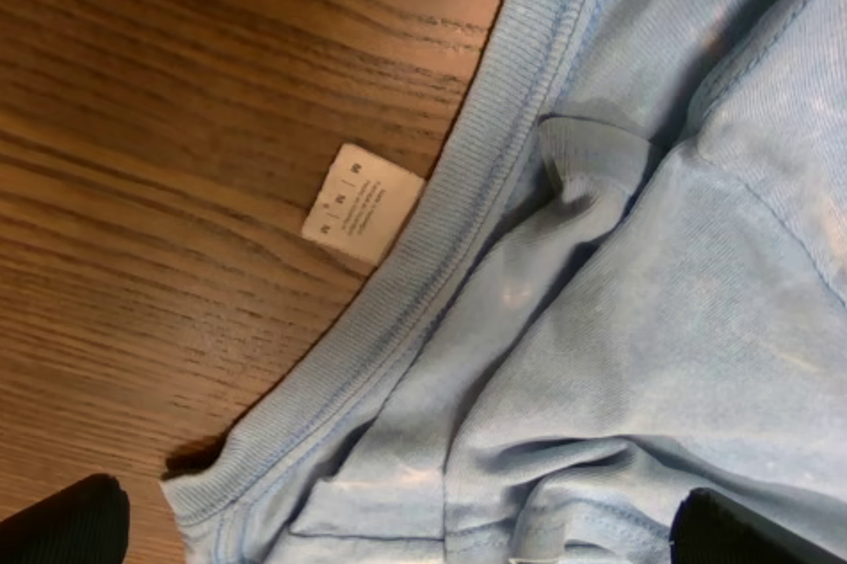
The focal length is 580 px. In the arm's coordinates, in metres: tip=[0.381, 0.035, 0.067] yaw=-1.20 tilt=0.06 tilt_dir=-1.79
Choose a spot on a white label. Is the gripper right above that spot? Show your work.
White label: pixel (369, 194)
Going straight down, the gripper lands at: (389, 304)
Error right in the picture ~ -0.005 m
Error up in the picture ~ 0.031 m
Picture right, in the arm's axes = (cos(yaw), sin(yaw)) = (cos(-1.20), sin(-1.20)) = (0.362, -0.932)
Picture up, in the arm's axes = (-sin(yaw), cos(yaw)) = (0.932, 0.362)
Move = error right * picture right + error up * picture up = -0.005 * (0.362, -0.932) + 0.031 * (0.932, 0.362) = (0.027, 0.016) m
Goal = tip + move = (0.381, 0.035) + (0.027, 0.016) = (0.408, 0.051) m
Length of the move = sqrt(0.027**2 + 0.016**2) = 0.031 m
Lined up (within 0.02 m)? 0.031 >= 0.02, so no
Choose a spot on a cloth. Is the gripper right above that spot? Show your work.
Cloth: pixel (657, 319)
Going straight down, the gripper lands at: (389, 304)
Error right in the picture ~ 0.067 m
Error up in the picture ~ 0.004 m
Picture right, in the arm's axes = (cos(yaw), sin(yaw)) = (cos(-1.20), sin(-1.20)) = (0.362, -0.932)
Picture up, in the arm's axes = (-sin(yaw), cos(yaw)) = (0.932, 0.362)
Move = error right * picture right + error up * picture up = 0.067 * (0.362, -0.932) + 0.004 * (0.932, 0.362) = (0.028, -0.061) m
Goal = tip + move = (0.381, 0.035) + (0.028, -0.061) = (0.409, -0.026) m
Length of the move = sqrt(0.028**2 + (-0.061)**2) = 0.067 m
Lined up (within 0.02 m)? 0.067 >= 0.02, so no
